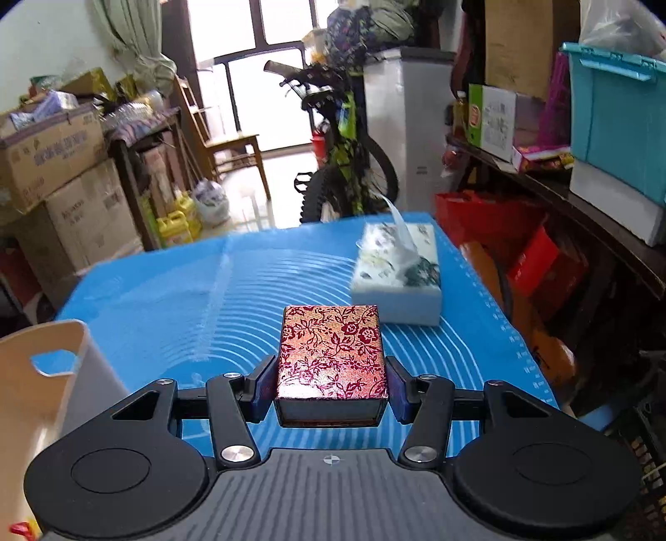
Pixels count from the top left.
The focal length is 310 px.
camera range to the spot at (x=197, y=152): 165.8 cm.
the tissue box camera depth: 29.7 cm.
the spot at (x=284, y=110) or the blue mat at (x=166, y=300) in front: The blue mat at (x=166, y=300).
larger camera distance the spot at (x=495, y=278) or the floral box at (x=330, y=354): The spot at (x=495, y=278).
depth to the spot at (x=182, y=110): 144.1 cm.
